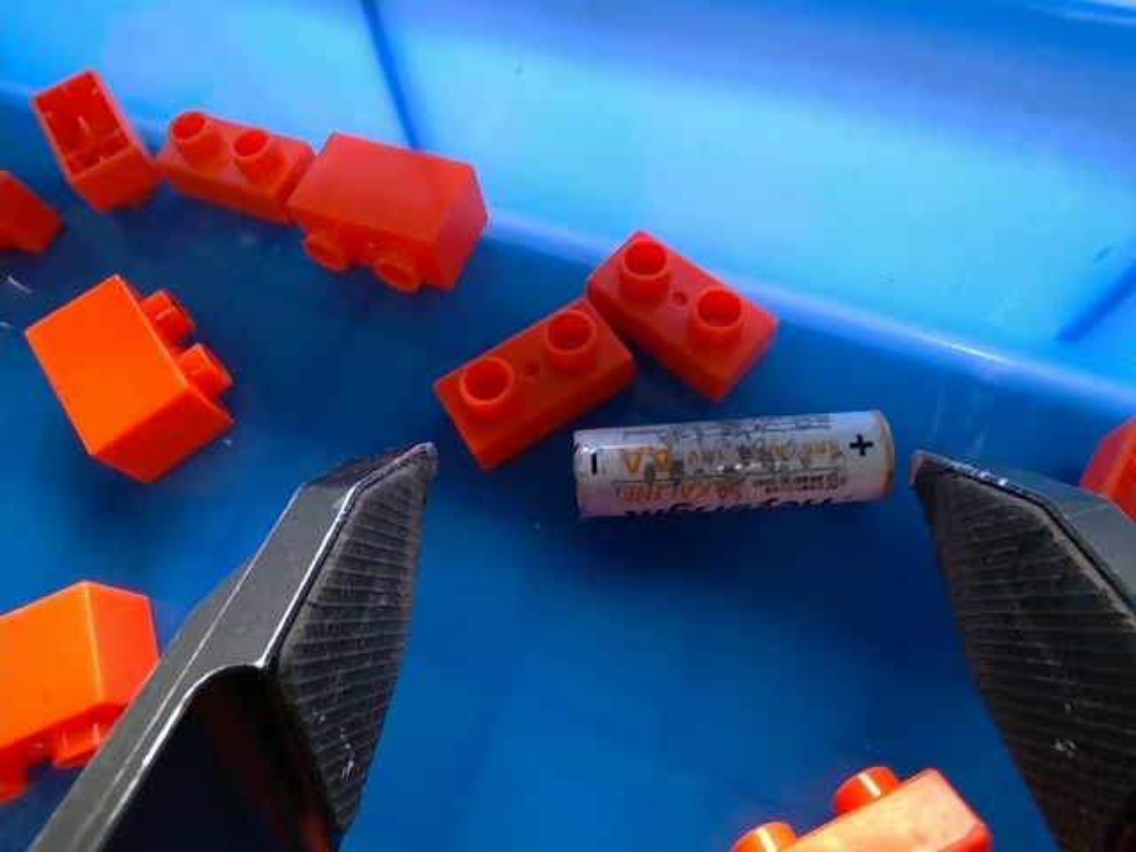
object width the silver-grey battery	1.4 cm
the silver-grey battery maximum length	5.1 cm
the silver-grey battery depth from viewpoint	11.2 cm
